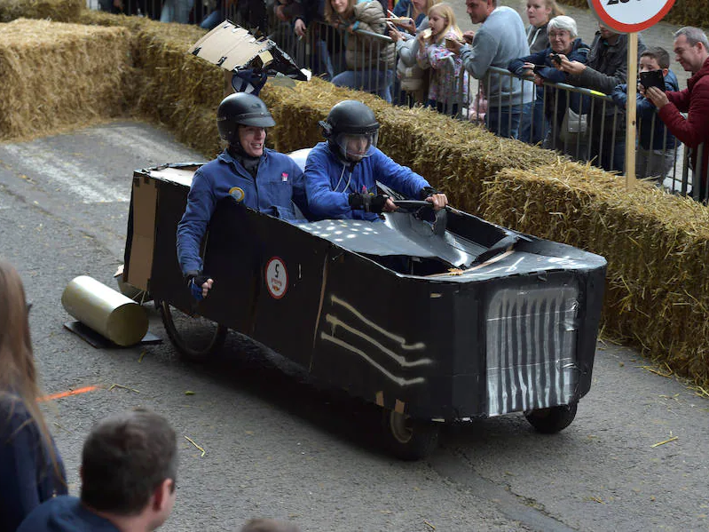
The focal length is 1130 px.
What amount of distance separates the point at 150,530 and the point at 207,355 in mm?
4845

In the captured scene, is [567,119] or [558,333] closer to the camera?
[558,333]

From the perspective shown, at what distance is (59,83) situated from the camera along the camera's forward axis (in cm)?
1510

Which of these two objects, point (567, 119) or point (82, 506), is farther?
point (567, 119)

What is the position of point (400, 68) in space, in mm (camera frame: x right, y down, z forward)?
(490, -2090, 11932)

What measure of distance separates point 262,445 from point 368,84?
735 centimetres

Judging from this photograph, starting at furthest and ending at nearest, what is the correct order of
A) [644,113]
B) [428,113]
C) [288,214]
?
1. [428,113]
2. [644,113]
3. [288,214]

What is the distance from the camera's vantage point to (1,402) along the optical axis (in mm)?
3155

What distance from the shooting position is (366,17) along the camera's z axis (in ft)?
42.4

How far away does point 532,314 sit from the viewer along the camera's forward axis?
6.16m

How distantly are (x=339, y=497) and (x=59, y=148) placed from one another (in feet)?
31.2

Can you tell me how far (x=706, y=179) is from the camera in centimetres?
883

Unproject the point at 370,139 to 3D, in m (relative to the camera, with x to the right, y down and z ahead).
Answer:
(0.10, -0.83, 7.39)

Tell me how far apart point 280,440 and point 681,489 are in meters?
2.30

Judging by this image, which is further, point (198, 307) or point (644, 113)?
point (644, 113)

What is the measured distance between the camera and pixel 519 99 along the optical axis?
10.9 metres

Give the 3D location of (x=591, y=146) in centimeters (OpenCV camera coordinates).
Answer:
(214, -108, 1013)

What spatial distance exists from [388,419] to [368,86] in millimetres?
7370

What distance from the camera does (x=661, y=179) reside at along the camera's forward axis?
31.3ft

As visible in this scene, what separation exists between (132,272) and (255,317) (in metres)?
1.53

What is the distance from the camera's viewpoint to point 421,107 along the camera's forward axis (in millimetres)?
11196

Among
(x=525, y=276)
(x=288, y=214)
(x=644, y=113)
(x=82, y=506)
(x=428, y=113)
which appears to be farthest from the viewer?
(x=428, y=113)

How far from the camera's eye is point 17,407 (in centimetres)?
317
